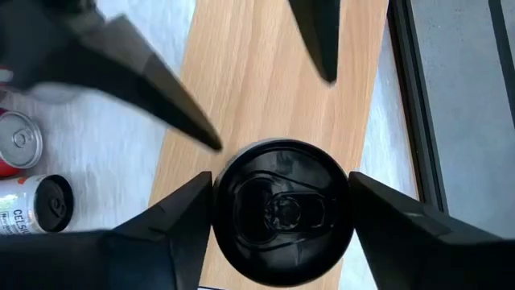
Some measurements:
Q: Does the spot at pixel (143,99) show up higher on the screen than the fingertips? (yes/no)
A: Yes.
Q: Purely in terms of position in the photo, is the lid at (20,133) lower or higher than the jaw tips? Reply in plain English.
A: The lid at (20,133) is higher in the photo.
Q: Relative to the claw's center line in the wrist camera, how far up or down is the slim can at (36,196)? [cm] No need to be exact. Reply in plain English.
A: Around 6 cm down, I think.
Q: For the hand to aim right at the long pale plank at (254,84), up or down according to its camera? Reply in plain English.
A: That's a move up.
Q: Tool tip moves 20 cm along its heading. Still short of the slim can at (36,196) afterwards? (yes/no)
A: No.
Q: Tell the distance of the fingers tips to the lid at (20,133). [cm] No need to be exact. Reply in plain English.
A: The gap is 26 cm.
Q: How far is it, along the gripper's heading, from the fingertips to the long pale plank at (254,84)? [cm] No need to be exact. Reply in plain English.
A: Around 17 cm to go.
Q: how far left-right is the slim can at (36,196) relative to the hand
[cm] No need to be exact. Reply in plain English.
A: That's 20 cm left.
